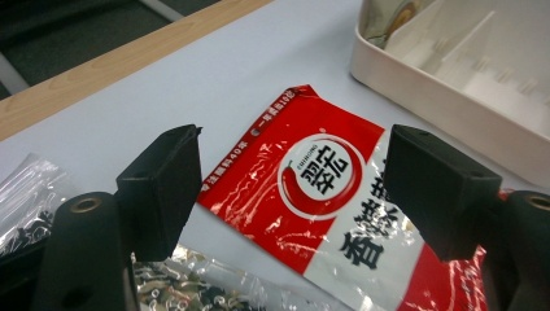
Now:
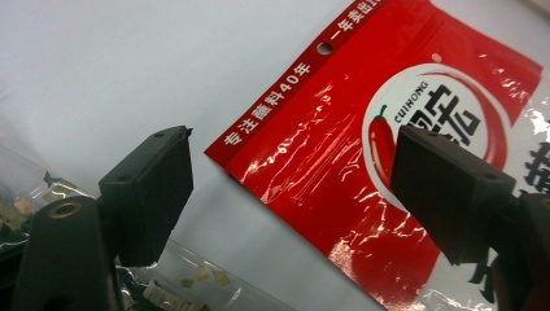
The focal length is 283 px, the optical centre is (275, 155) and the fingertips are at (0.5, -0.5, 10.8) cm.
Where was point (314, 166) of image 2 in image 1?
[252, 199]
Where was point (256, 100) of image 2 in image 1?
[217, 164]
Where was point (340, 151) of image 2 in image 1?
[266, 189]
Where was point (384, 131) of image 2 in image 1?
[291, 175]
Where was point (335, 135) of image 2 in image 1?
[262, 180]
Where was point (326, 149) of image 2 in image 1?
[258, 189]
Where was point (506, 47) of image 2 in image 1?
[365, 120]
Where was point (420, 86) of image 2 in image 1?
[313, 147]
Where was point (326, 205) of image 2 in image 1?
[259, 220]
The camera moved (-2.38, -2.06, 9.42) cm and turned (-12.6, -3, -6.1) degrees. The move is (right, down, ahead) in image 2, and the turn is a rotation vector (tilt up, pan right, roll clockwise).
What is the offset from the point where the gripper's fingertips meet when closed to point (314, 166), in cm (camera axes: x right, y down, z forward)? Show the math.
Match in image 1: (252, 199)
Lens distortion: small
With the camera's turn undone = (252, 199) rotated by (12.6, 3, 6.1) degrees = (266, 135)
Shift in x = 266 - 314 = -48 px
Pixels from centre = 266 - 275 = -9 px
Depth = (focal length · move right - pixels from centre · move ahead) / shift = (283 · (-2.38) - (-9) · 9.42) / (-48) = (-673.54 - (-84.78)) / (-48) = -588.76 / (-48) = 12.3 cm
Right of the camera = (x - centre x) · depth / focal length = (314 - 275) · 12.3 / 283 = 1.7 cm
Down from the camera = (y - centre y) · depth / focal length = (166 - 155) · 12.3 / 283 = 0.5 cm
From the fingertips = (right, down, depth) - fingertips = (1.7, 0.5, 12.3) - (0.5, -0.5, 10.8) = (1.2, 1.0, 1.5) cm
Is that point where the fingertips would close? maybe
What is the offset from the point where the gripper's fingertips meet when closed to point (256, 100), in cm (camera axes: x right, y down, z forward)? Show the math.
Match in image 1: (217, 164)
Lens distortion: small
With the camera's turn undone = (217, 164) rotated by (12.6, 3, 6.1) degrees = (234, 96)
Shift in x = 234 - 256 = -22 px
Pixels from centre = 234 - 275 = -41 px
Depth = (focal length · move right - pixels from centre · move ahead) / shift = (283 · (-2.38) - (-41) · 9.42) / (-22) = (-673.54 - (-386.22)) / (-22) = -287.32 / (-22) = 13.1 cm
Right of the camera = (x - centre x) · depth / focal length = (256 - 275) · 13.1 / 283 = -0.9 cm
Down from the camera = (y - centre y) · depth / focal length = (100 - 155) · 13.1 / 283 = -2.5 cm
From the fingertips = (right, down, depth) - fingertips = (-0.9, -2.5, 13.1) - (0.5, -0.5, 10.8) = (-1.4, -2.0, 2.3) cm
Is that point where the fingertips would close? no
